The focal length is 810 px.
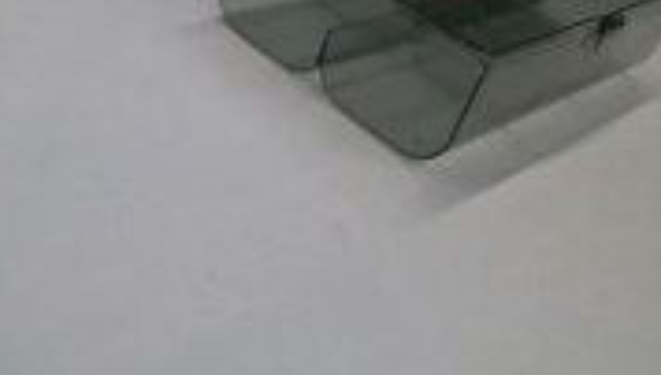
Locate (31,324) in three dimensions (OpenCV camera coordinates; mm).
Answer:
(-71, 33, 185)

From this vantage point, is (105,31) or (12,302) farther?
(105,31)

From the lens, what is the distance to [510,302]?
9.92 inches

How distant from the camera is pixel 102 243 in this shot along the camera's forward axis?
0.214 meters

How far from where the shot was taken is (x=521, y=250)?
0.274m

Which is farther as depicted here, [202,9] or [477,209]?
[202,9]

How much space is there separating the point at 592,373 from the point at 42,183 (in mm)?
163

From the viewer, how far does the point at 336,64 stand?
30.2cm

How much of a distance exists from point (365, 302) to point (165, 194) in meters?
0.066

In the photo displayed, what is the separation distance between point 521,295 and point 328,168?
0.071 m

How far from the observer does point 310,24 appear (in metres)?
0.303

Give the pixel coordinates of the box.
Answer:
(451, 9)

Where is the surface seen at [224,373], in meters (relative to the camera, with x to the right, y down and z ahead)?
(-0.026, 0.044, 0.195)

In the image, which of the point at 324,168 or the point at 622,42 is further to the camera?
the point at 622,42

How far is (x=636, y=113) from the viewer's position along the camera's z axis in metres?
0.386

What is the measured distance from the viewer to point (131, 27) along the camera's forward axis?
0.308 m

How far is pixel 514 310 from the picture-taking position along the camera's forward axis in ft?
0.818
